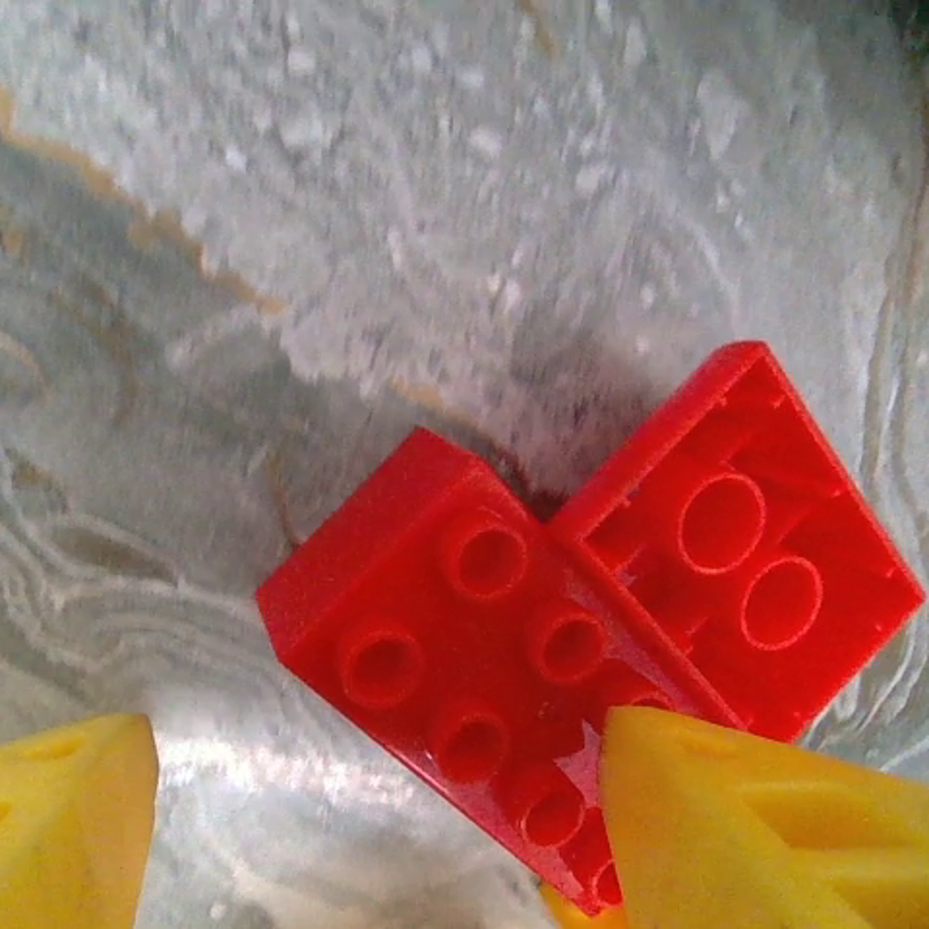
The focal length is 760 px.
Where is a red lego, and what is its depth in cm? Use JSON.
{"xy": [724, 531], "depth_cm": 9.5}
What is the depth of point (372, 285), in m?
0.095
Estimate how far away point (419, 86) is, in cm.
9.1
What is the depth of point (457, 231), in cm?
9.7
